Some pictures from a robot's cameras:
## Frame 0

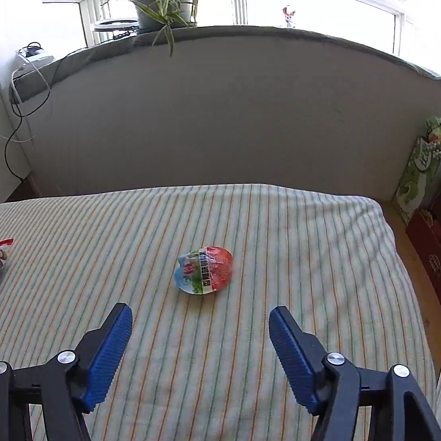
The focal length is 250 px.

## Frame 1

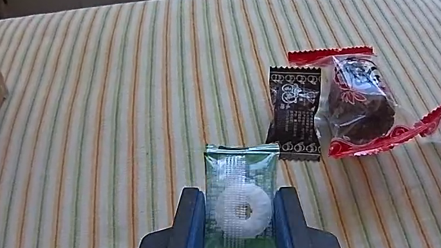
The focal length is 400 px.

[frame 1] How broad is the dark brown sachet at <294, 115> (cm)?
2.3 centimetres
